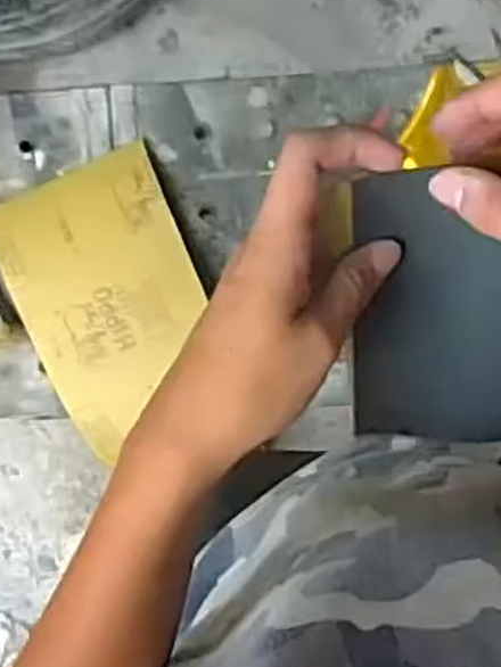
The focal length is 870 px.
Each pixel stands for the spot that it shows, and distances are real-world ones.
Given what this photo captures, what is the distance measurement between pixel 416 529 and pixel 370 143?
0.534 ft

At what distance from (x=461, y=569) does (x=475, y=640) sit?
0.145 ft

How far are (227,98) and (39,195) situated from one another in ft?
0.525

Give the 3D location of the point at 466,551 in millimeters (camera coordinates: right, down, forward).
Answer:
(89, 90, 347)

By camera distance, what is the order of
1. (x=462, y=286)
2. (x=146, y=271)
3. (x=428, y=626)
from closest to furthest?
(x=428, y=626), (x=462, y=286), (x=146, y=271)

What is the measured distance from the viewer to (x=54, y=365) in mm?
687

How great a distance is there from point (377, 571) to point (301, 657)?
6.4 centimetres

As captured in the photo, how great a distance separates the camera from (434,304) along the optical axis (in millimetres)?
393

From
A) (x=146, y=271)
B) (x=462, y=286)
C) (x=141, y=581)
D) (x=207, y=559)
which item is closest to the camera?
(x=141, y=581)

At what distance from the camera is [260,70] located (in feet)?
4.429

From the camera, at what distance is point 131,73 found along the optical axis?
1375mm

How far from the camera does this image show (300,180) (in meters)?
0.336

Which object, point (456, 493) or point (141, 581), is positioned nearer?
point (141, 581)

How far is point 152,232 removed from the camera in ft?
2.202

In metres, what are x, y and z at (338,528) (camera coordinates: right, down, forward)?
(0.041, 0.092, 0.401)

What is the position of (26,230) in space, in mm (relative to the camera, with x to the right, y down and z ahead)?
(-170, -77, 691)

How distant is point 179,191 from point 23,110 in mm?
132

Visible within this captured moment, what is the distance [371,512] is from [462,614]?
10.0cm

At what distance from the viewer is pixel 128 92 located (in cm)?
68.5

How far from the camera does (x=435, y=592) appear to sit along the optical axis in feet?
1.062

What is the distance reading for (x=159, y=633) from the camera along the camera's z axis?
37.2cm

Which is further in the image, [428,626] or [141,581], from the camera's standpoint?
[141,581]
